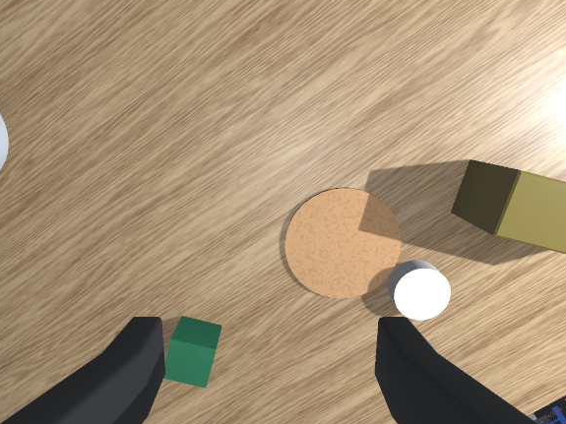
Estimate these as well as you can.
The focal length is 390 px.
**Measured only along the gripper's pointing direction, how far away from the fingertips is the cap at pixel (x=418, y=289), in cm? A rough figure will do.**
approximately 20cm

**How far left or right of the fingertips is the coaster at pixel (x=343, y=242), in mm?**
right by 65mm

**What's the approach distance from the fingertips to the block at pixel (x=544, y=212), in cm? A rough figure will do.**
approximately 15cm

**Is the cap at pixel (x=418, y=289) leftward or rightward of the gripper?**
right

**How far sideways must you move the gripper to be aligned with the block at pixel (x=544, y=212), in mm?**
right by 191mm

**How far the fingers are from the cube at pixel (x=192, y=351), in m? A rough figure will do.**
approximately 0.23m

